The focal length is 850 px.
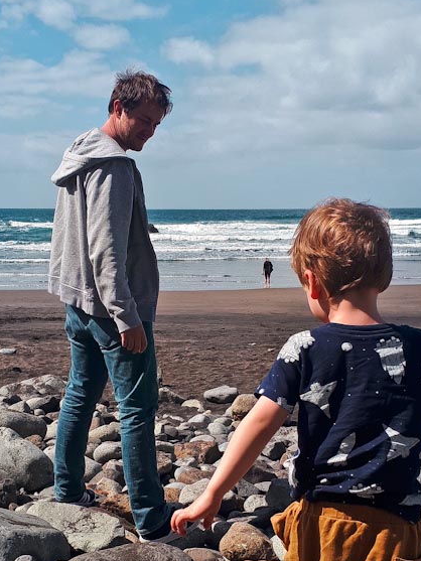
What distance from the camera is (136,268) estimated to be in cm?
371

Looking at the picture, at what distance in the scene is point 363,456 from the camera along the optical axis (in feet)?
6.94

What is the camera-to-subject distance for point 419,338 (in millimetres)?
2194

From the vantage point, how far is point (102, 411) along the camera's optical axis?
20.9 feet

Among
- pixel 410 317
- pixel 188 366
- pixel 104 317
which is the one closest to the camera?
pixel 104 317

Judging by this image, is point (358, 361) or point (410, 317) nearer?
point (358, 361)

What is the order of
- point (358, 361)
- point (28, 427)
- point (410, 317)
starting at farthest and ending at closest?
point (410, 317) > point (28, 427) > point (358, 361)

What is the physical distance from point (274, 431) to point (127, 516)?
83.7 inches

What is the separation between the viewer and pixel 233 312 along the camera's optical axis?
1430 centimetres

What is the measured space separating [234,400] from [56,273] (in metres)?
3.29

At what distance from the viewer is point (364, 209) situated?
2.27 metres

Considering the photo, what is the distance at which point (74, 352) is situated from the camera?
396cm

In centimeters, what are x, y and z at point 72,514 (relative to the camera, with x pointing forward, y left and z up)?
(382, 63, -107)

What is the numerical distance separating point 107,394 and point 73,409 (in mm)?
3166

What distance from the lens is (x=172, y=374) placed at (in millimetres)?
8283

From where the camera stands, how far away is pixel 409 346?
2160 mm

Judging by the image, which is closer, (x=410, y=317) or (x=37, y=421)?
(x=37, y=421)

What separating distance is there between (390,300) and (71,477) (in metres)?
12.9

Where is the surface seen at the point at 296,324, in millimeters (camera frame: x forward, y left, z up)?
(12483, -1266, -654)

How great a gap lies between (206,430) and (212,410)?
0.78 meters

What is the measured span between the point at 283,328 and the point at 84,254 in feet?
27.6

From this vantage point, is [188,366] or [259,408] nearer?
[259,408]

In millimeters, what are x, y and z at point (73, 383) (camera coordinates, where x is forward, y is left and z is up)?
(4000, 650, -486)
